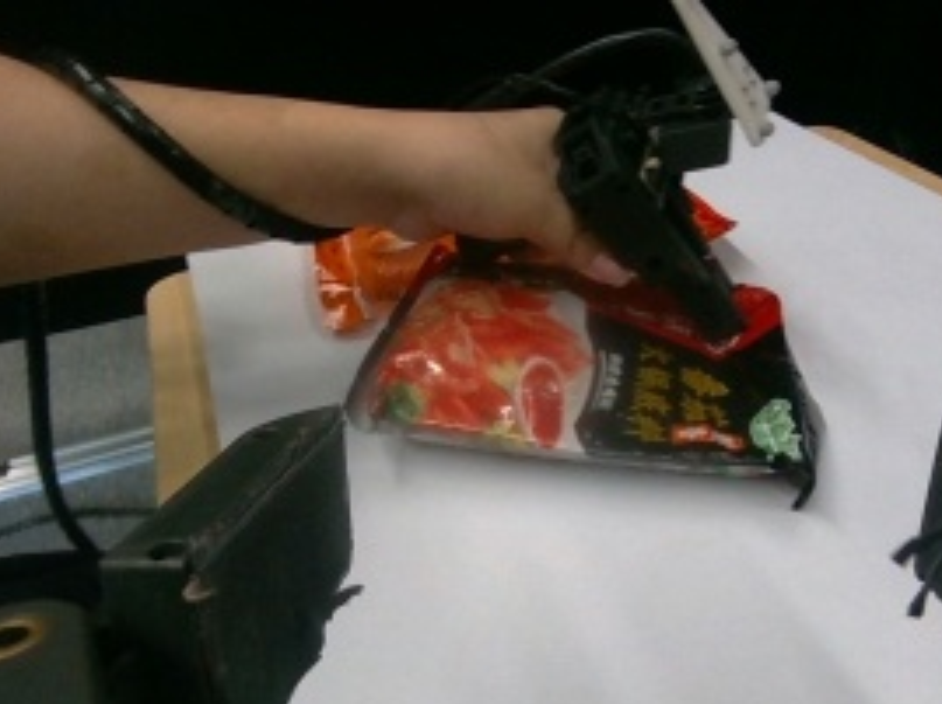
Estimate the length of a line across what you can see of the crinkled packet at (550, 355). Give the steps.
Physical size ~ 20.5 cm
Edge pixels: (386, 326), (813, 403)
Size in pixels = sqrt((813 - 386)**2 + (403 - 326)**2) = 434 px
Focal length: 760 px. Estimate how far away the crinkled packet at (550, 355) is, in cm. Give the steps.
Distance = focal length * physical size / size in pixels = 760 * 20.5 / 434 = 35.9 cm
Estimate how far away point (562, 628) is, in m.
0.284
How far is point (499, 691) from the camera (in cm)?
26.6
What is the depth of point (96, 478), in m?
1.283
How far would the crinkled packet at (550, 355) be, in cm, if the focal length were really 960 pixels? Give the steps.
Distance = focal length * physical size / size in pixels = 960 * 20.5 / 434 = 45.3 cm
